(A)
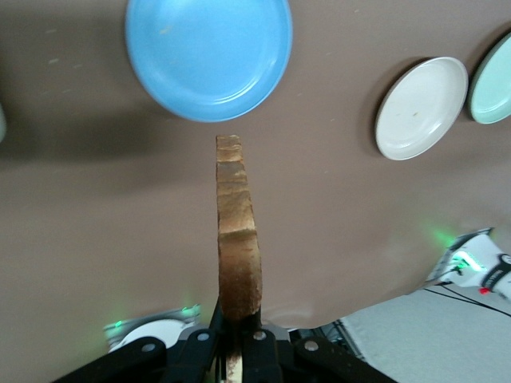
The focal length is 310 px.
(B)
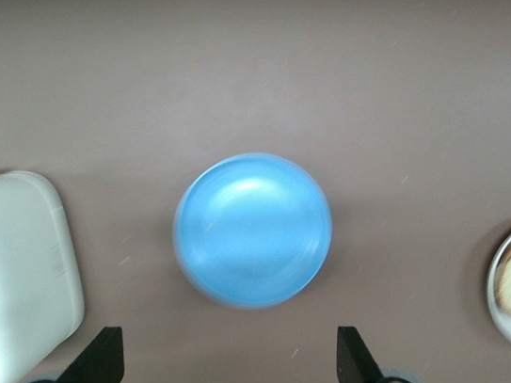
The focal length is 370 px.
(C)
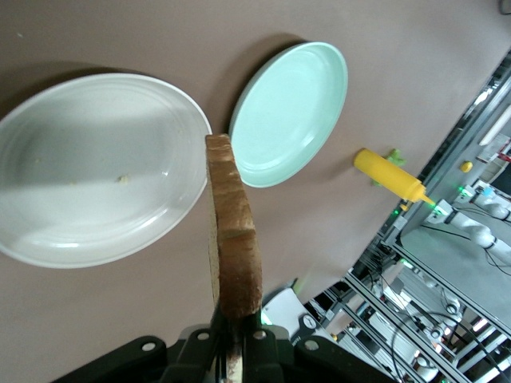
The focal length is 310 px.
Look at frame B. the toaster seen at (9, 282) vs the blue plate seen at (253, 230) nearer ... toaster
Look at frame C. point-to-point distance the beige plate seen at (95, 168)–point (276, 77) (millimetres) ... 214
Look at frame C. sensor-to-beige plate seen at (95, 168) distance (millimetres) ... 275
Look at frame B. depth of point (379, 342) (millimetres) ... 511
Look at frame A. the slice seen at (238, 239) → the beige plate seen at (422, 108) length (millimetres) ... 602
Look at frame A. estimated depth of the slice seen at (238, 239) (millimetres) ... 110
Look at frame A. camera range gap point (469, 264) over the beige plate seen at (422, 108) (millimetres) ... 424
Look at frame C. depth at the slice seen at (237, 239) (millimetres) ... 108
